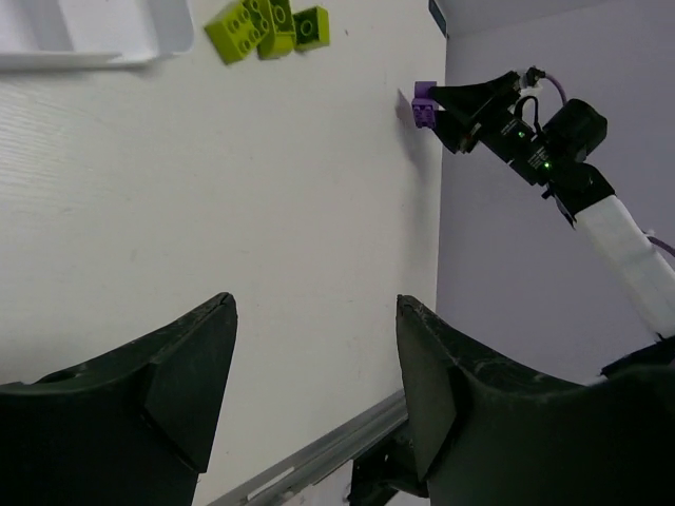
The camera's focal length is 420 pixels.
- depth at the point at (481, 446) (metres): 0.065
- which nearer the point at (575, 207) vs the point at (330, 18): point at (330, 18)
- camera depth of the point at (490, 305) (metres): 0.824
